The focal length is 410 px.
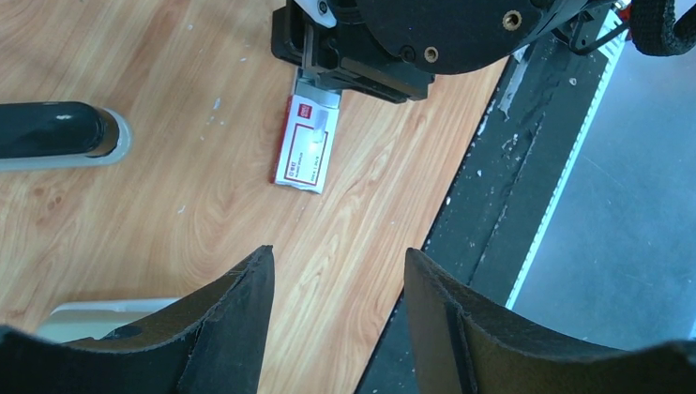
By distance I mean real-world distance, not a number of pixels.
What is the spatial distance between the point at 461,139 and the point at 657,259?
1.109ft

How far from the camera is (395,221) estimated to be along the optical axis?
35.8 centimetres

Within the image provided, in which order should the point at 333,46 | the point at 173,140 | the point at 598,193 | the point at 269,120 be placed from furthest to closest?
1. the point at 598,193
2. the point at 269,120
3. the point at 173,140
4. the point at 333,46

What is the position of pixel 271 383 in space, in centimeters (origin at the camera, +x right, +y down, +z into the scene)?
(-6.2, 15.0, 32.0)

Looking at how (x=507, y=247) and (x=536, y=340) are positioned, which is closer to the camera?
(x=536, y=340)

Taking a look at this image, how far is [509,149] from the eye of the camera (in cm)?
40.3

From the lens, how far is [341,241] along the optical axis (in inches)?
13.29

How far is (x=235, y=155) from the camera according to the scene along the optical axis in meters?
0.298

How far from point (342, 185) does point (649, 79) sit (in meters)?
0.409

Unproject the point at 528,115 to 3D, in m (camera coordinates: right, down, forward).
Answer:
(0.181, -0.081, 0.410)

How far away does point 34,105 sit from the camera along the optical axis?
20.1 centimetres

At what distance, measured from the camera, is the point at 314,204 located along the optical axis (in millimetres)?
326

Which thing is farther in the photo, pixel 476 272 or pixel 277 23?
pixel 476 272

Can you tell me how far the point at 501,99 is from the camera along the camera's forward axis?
0.396 meters

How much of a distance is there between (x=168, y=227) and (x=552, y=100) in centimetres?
38.3

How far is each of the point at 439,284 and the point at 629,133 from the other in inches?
19.14

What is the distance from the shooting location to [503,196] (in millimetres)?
402
